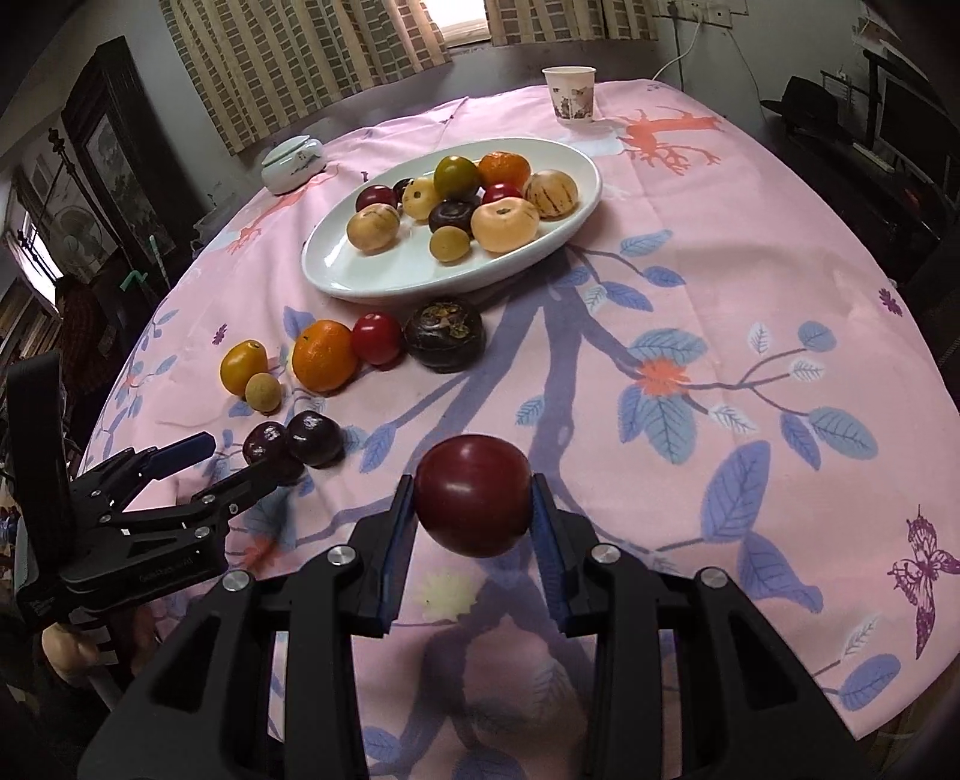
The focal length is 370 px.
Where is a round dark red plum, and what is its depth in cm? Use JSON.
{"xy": [473, 495], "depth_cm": 10.2}
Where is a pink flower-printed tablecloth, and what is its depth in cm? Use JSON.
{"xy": [750, 252], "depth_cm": 18.2}
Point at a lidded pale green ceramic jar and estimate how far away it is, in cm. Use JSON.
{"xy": [293, 164], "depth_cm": 52.2}
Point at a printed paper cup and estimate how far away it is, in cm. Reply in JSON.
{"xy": [567, 93], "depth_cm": 35.5}
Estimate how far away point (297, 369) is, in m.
0.207
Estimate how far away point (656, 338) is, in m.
0.179
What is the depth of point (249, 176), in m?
1.161
